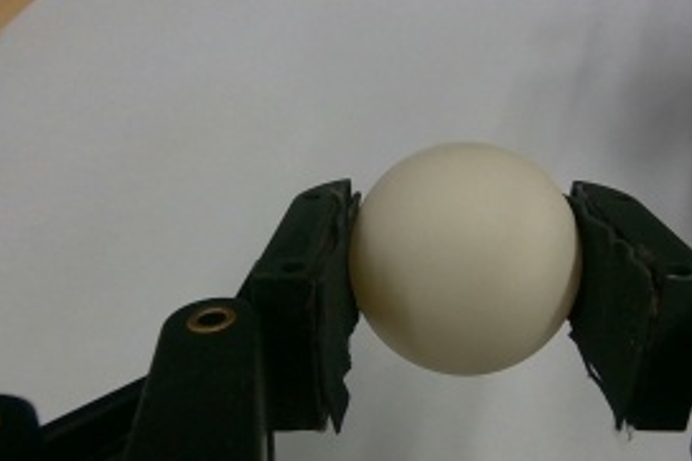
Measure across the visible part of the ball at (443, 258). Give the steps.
Real size ≈ 3.3 cm
Edges: (349, 258), (578, 258)
Size in the image = 578 − 349 = 229 px
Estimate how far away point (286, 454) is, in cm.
19.2
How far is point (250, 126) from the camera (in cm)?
27.8
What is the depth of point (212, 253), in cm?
23.8
